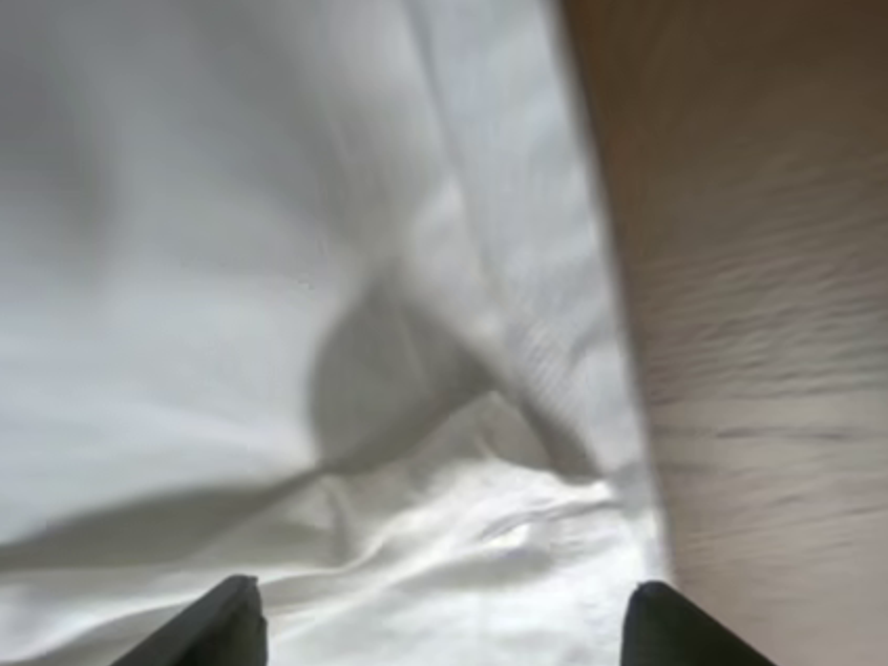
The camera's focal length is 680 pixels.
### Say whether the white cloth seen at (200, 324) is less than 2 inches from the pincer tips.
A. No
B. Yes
A.

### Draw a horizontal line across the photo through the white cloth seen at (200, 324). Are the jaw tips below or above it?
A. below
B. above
A.

